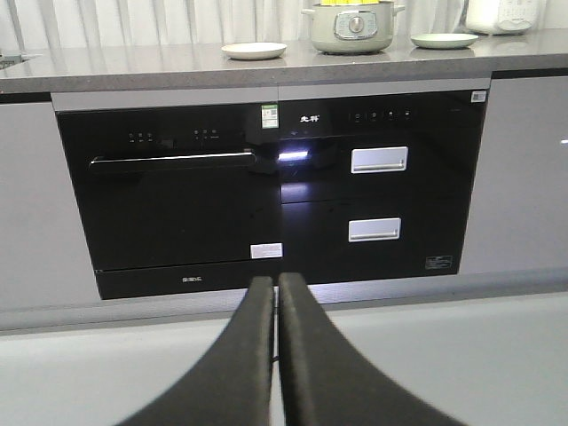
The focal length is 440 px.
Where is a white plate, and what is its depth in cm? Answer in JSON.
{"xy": [269, 52], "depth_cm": 123.0}
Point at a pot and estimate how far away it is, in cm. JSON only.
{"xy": [353, 28], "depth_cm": 120.4}
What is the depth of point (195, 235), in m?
1.326
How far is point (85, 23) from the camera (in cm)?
164.1
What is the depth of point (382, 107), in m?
1.209
